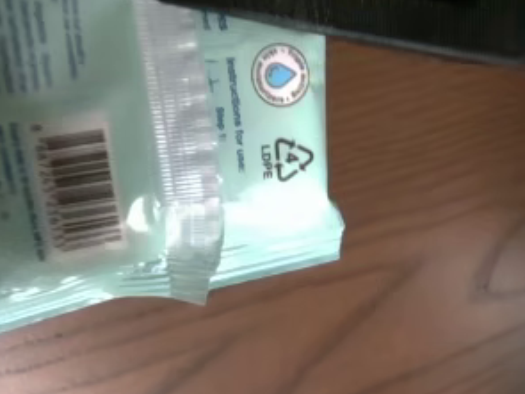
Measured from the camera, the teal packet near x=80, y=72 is 11 centimeters away.
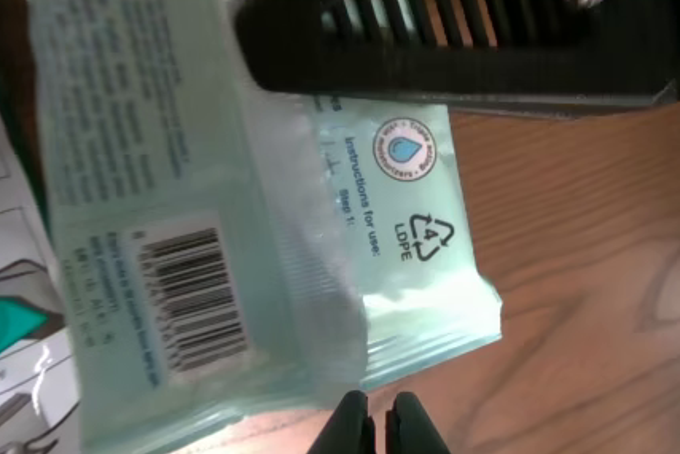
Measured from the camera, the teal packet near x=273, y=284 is 9 centimeters away.
